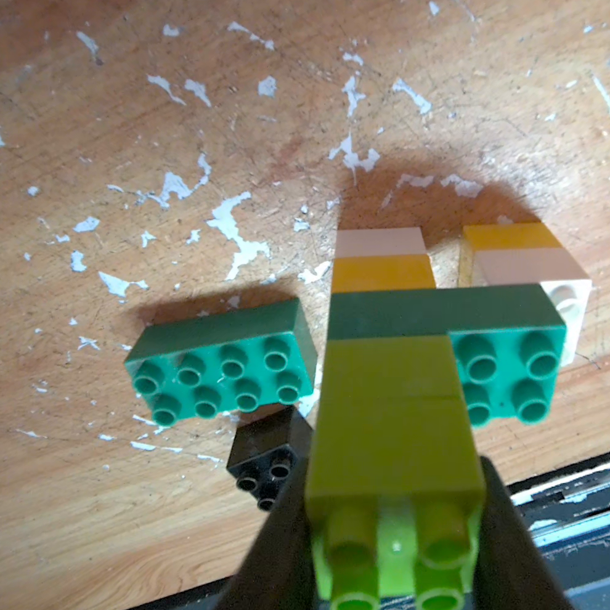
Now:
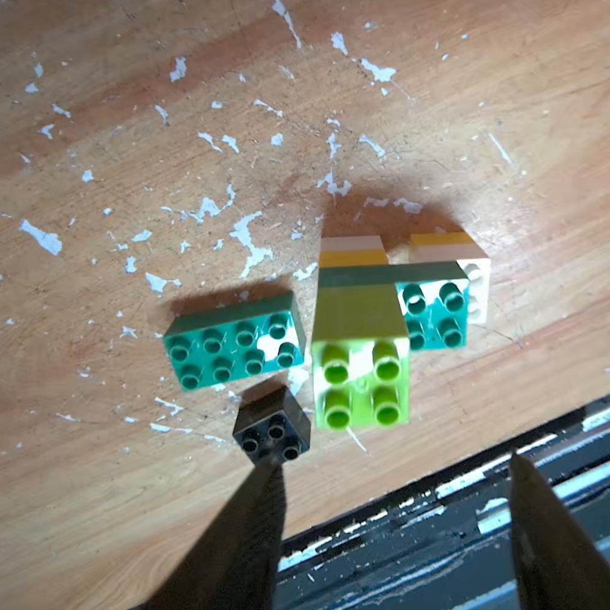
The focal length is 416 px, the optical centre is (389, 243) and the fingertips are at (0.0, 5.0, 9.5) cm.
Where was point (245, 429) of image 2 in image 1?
[242, 462]
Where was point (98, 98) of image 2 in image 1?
out of view
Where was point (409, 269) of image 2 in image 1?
[468, 300]
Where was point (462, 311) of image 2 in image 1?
[552, 373]
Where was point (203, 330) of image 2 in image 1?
[178, 354]
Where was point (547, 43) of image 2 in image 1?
out of view
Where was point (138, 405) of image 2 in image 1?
[114, 422]
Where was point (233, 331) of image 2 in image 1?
[217, 357]
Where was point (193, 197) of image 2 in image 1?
[151, 172]
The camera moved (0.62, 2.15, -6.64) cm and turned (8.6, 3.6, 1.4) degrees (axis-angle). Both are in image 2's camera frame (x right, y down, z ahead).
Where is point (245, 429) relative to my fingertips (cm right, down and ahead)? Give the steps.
In image 1: (242, 462)
Lens distortion: small
Without the rotation = (242, 462) rotated by (-8.6, -3.6, -1.4) degrees = (202, 561)
Disparity in y = 561 - 429 = 132 px
Pixels from centre = 561 - 243 = 318 px
Depth = (focal length * move down - pixels from centre * move ahead) / disparity = (416 * 2.15 - 318 * (-6.64)) / 132 = (894.4 - (-2111.52)) / 132 = 3005.92 / 132 = 22.8 cm
Right of the camera: about -7.9 cm
Down from the camera: about 9.5 cm
From the fingertips = (right, down, depth) - fingertips = (-7.9, 9.5, 22.8) - (0.0, 5.0, 9.5) = (-7.9, 4.5, 13.3) cm
Between the fingers? no
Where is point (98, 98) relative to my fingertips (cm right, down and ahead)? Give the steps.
In image 1: out of view, so can't triangulate
Depth: about 18.4 cm
Right of the camera: about -12.9 cm
Down from the camera: about -6.0 cm
From the fingertips = (right, down, depth) - fingertips = (-12.9, -6.0, 18.4) - (0.0, 5.0, 9.5) = (-12.9, -11.0, 8.9) cm
Between the fingers? no
